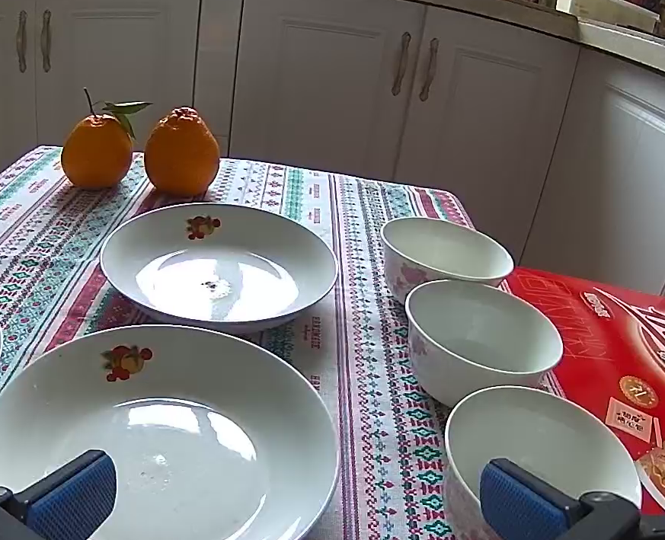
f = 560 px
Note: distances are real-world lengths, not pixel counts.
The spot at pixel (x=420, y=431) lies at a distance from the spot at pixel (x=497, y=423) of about 0.2 ft.
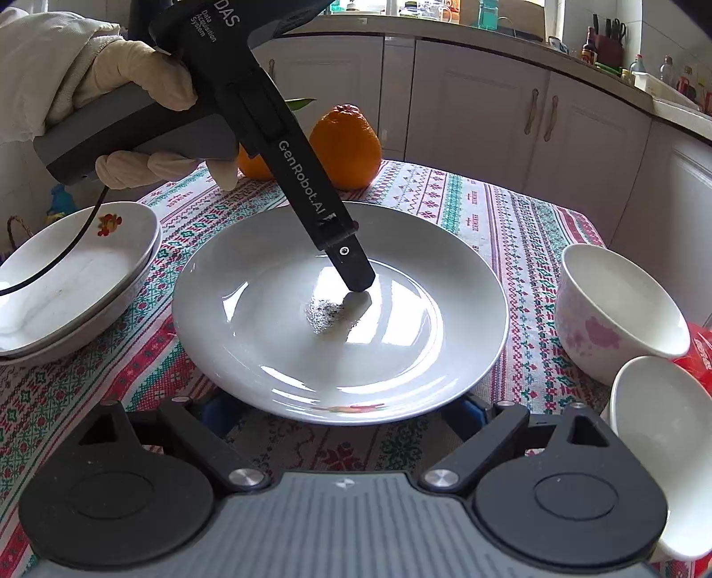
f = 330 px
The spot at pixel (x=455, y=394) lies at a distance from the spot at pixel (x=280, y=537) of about 0.3 ft.
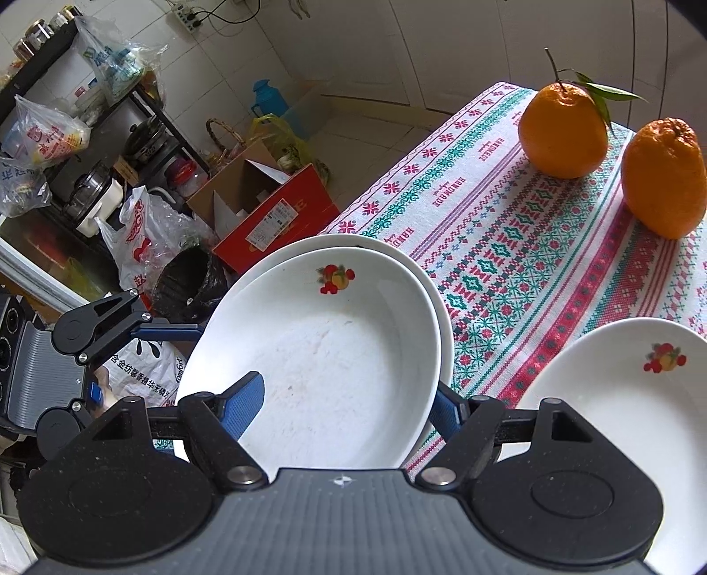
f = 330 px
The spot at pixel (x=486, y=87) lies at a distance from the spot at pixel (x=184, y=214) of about 3.7 ft.
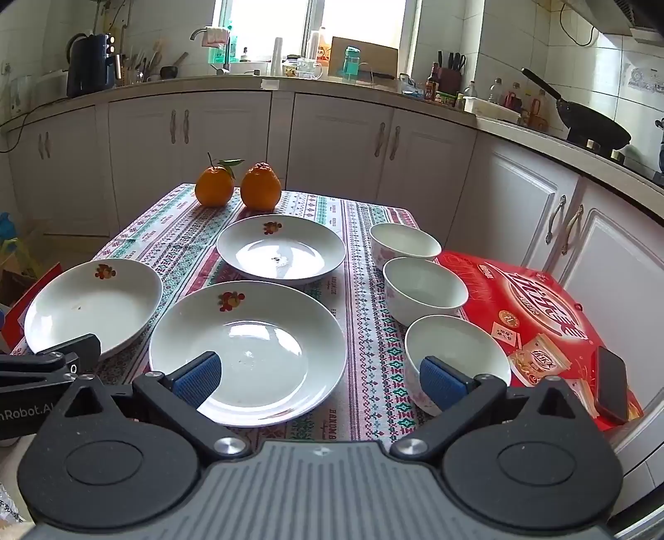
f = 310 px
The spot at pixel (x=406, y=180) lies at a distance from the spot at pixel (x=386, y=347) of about 3.4 ft.
